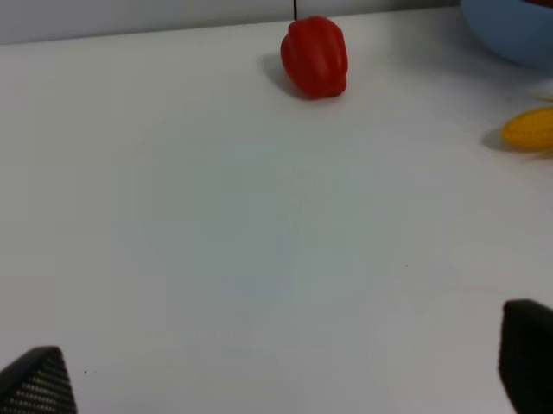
Input: How distant is the spot at (132,105) from the spot at (410,166)? (in inches)
Output: 11.9
Input: Find any pepper. Give the pixel, then the depth in inches. It may not be in the frame, in which case answer "None".
Output: (314,57), 20.9 inches
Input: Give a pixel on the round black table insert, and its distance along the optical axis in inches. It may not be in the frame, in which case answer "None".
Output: None
